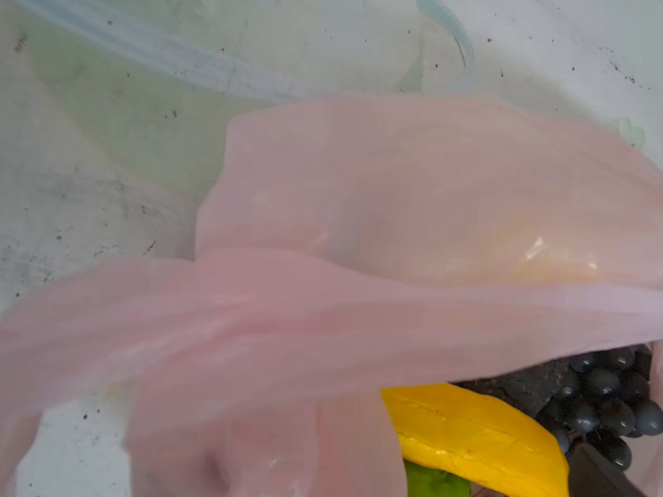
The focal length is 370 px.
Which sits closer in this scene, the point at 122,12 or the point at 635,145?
the point at 122,12

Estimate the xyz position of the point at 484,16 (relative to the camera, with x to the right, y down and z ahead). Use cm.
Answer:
(10.6, -14.9, 24.5)

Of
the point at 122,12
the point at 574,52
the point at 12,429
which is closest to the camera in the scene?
the point at 12,429

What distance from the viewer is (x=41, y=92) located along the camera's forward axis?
0.603 ft

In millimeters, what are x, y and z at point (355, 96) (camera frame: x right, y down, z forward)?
(16, -81, 216)

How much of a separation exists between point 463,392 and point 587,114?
0.24 m

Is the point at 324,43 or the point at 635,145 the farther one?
the point at 635,145

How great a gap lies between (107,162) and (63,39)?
0.170ft

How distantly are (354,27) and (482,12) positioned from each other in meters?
0.10

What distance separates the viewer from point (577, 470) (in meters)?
0.07

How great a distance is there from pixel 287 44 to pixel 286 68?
1.3 cm

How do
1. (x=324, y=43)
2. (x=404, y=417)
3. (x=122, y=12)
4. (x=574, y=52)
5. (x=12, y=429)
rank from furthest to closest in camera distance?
1. (x=574, y=52)
2. (x=324, y=43)
3. (x=122, y=12)
4. (x=12, y=429)
5. (x=404, y=417)

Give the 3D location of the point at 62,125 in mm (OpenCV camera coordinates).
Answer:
(-112, -49, 184)

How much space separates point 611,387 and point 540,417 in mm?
45

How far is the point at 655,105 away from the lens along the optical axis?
0.29m

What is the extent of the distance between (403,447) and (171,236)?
13.6 centimetres

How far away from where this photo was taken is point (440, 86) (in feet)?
0.76

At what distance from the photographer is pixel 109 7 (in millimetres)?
192

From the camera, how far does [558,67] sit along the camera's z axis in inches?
10.21

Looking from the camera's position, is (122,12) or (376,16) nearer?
(122,12)

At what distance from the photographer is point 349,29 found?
0.22 meters

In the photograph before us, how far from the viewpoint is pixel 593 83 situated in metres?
0.27

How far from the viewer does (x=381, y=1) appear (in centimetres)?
22.6
